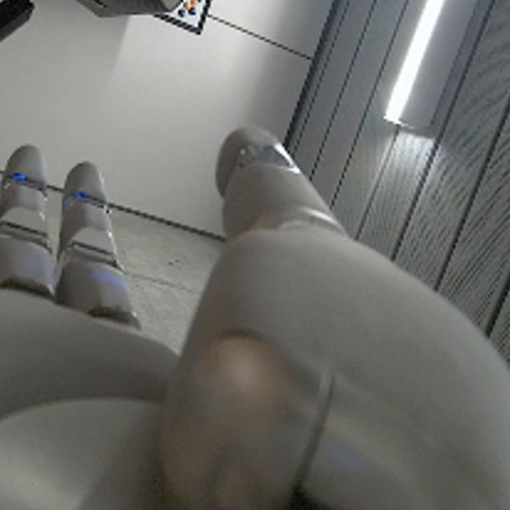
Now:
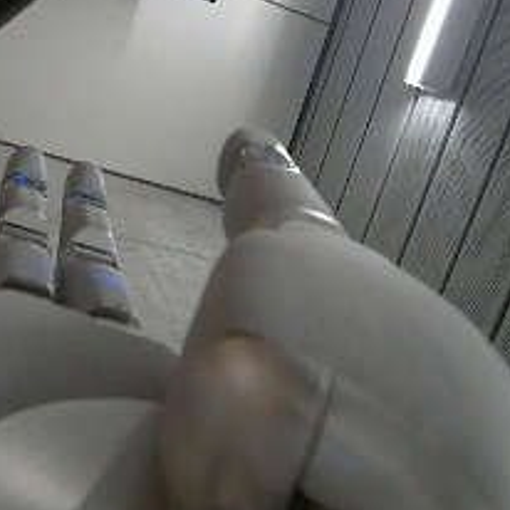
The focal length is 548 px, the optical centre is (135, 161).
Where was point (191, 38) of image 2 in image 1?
[176, 70]
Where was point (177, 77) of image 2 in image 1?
[161, 107]
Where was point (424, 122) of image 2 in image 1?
[404, 157]
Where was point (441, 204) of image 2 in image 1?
[420, 240]
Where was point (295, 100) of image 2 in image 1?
[278, 132]
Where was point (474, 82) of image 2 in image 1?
[451, 121]
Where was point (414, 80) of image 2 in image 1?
[394, 117]
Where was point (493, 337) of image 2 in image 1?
hidden
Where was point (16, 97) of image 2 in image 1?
out of view
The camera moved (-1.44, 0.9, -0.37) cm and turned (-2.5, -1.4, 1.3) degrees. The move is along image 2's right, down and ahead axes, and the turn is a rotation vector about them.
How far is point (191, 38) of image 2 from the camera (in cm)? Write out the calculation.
In image 1: (176, 70)
Lens distortion: small, but non-square pixels can throw off triangulation
Depth ≈ 234.4 cm
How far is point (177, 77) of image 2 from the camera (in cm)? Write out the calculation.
In image 1: (161, 107)
Lens distortion: small, but non-square pixels can throw off triangulation
Depth ≈ 237.4 cm
